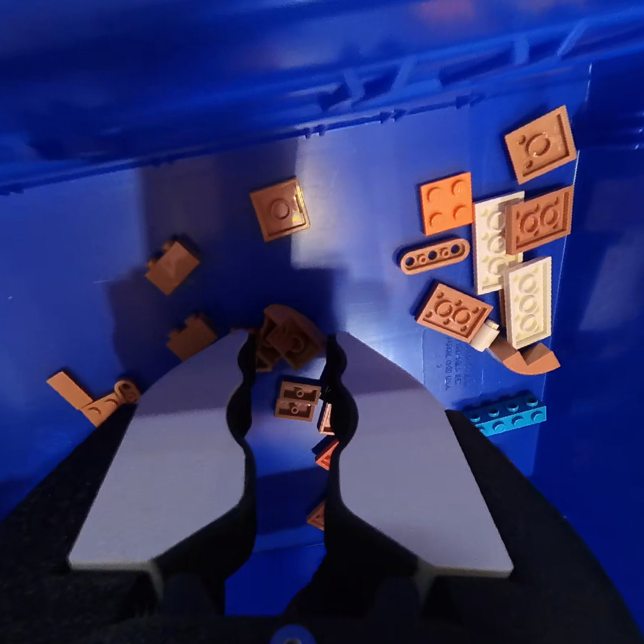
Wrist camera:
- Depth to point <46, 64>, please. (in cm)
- Around 4.1cm
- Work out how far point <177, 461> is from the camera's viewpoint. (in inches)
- Around 3.0in
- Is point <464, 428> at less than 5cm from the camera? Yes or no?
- No
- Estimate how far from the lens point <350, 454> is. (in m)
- Around 0.081m
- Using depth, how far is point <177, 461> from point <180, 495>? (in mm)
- Around 8mm
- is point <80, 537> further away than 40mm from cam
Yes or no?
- Yes
